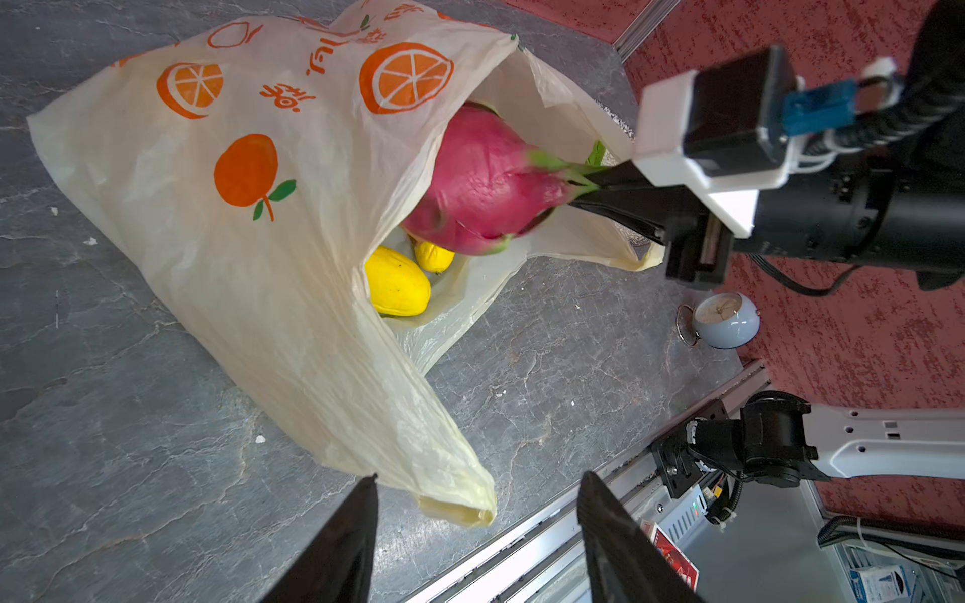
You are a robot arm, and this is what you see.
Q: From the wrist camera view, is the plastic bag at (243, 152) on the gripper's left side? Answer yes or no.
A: Yes
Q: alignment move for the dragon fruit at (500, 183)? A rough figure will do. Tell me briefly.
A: Approximately 13 mm right and 56 mm up.
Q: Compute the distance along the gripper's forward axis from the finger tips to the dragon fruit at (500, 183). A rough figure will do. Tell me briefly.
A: The dragon fruit at (500, 183) is 141 mm ahead.
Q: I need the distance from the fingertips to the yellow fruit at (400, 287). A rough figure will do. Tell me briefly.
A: The yellow fruit at (400, 287) is 226 mm away.
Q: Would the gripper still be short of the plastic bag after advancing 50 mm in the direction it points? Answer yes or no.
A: Yes
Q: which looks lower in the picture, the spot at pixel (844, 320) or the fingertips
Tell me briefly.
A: In the picture, the fingertips appear lower than the spot at pixel (844, 320).
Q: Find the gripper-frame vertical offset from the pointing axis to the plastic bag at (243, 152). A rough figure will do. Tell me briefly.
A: Move 73 mm up.
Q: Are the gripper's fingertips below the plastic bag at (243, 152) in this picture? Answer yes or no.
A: Yes.
